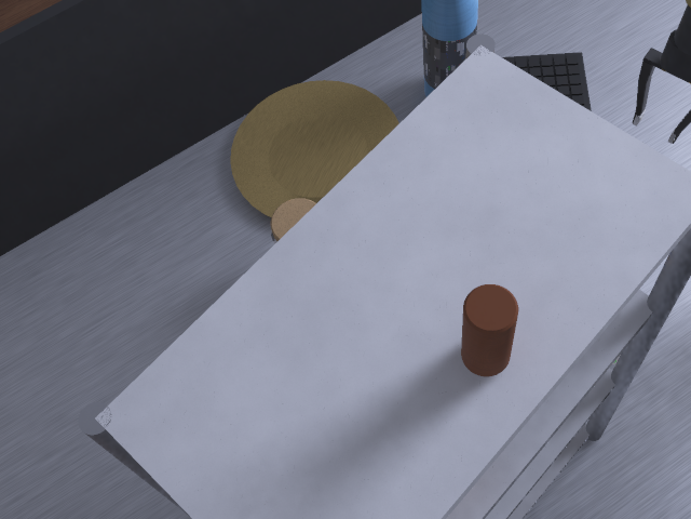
Q: What is the range offset of the spot at pixel (311, 57) behind the spot at pixel (400, 84)? Round it.
A: 0.2m.
Q: Please tell me the depth of the spot at pixel (214, 450) as seen from the camera. Round it.
A: 0.5m.
Q: Depth of the spot at pixel (362, 150) from the viewer? Round it.
A: 1.3m.
Q: Identify the one closer to the camera: the plate at pixel (306, 141) or the cylinder at pixel (488, 329).
A: The cylinder.
Q: farther from camera: the spot at pixel (596, 439) or the spot at pixel (475, 443)?
A: The spot at pixel (596, 439).
Q: In this picture, how far from the camera is the spot at pixel (270, 164)? Round it.
A: 1.3m.
